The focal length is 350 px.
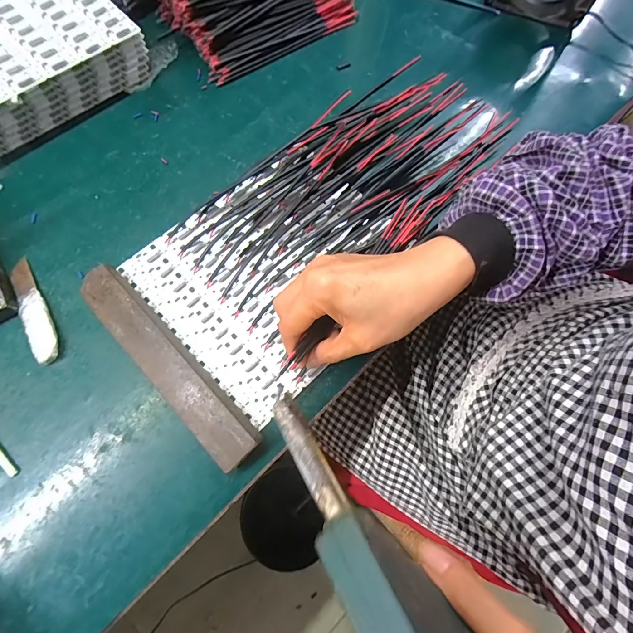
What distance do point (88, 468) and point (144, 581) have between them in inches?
3.60

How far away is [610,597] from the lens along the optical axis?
17.6 centimetres

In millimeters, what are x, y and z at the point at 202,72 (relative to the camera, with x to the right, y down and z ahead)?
(-130, -278, 397)

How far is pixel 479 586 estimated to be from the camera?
0.616 feet

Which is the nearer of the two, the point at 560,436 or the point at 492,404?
the point at 560,436

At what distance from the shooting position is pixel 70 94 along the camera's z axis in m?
0.357

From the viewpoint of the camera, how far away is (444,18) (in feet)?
1.426

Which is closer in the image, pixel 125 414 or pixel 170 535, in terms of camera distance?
pixel 170 535

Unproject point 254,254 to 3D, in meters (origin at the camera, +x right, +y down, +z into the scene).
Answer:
(-0.058, -0.058, 0.327)

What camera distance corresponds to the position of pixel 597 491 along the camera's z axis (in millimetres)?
191

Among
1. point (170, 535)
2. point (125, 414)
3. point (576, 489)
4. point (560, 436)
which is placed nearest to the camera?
point (576, 489)

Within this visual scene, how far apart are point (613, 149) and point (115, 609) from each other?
46.8cm

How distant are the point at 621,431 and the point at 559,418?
5.2 centimetres

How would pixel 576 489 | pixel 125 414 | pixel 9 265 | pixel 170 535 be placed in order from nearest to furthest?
pixel 576 489 → pixel 170 535 → pixel 125 414 → pixel 9 265

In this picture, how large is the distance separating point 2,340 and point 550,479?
0.447m

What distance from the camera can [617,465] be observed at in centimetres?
18.5

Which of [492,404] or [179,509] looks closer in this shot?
[179,509]

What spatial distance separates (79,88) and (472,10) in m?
0.475

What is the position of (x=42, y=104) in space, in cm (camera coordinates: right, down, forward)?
(-27.2, -21.0, 34.6)

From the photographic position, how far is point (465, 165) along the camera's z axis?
0.357 metres

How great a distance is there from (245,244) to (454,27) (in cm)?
38.7

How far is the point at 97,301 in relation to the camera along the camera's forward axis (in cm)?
29.2

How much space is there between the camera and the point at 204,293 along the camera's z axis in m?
0.314
